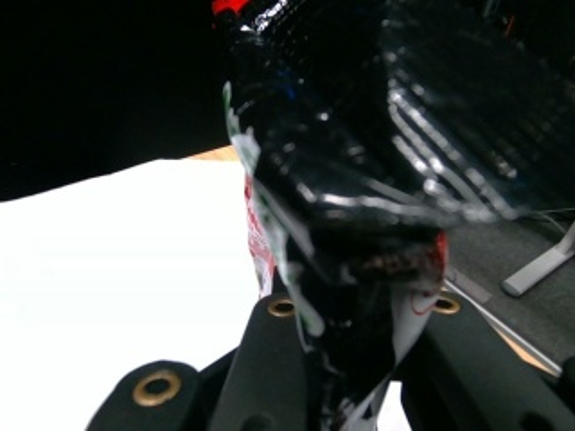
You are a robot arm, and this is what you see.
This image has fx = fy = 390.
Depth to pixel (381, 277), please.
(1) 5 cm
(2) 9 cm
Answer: 1
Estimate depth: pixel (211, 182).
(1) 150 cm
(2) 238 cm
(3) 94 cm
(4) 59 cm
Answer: 4
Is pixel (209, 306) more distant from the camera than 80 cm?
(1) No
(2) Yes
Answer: 1
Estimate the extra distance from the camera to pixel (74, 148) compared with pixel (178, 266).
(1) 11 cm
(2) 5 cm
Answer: 1
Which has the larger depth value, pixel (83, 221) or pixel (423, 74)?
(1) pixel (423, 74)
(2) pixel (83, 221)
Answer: 2
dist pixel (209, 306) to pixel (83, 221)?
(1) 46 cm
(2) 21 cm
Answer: 2
